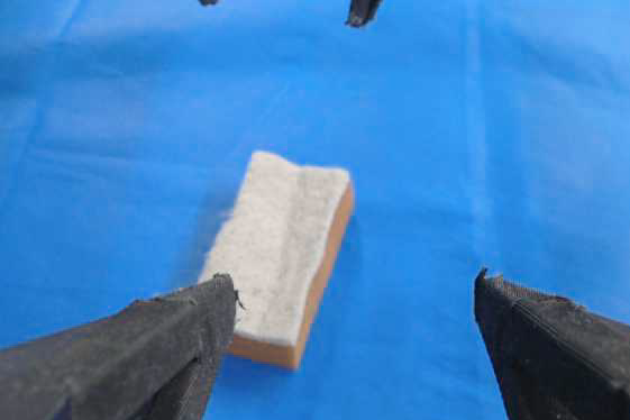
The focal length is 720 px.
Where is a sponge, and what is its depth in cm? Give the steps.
Location: (277, 242)
Edge pixels: (237, 355), (302, 166)
Size in pixels = sqrt((302 - 237)^2 + (355 - 166)^2) = 200 px
True size ≈ 10.5 cm
Depth = focal length * true size / size in pixels = 720 * 10.5 / 200 = 37.8 cm
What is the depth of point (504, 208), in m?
0.41
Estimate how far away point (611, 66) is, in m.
0.48
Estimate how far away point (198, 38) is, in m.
0.47
